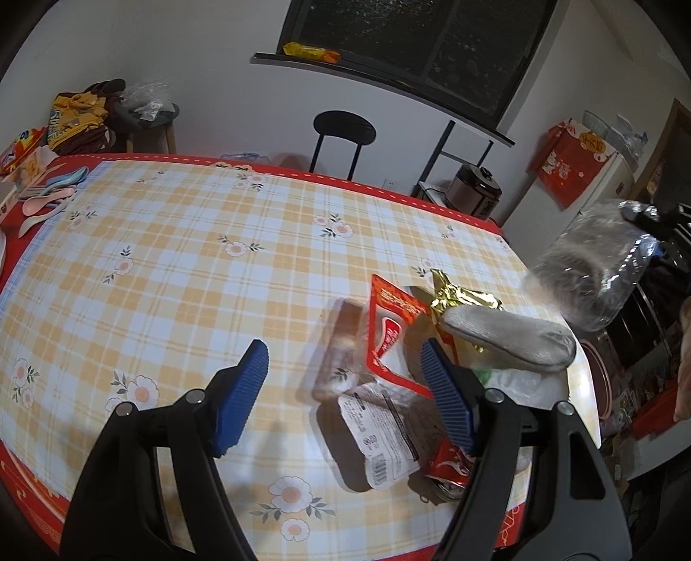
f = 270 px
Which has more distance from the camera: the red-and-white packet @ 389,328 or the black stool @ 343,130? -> black stool
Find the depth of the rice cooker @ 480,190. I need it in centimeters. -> 117.0
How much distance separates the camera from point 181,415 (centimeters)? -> 6.0
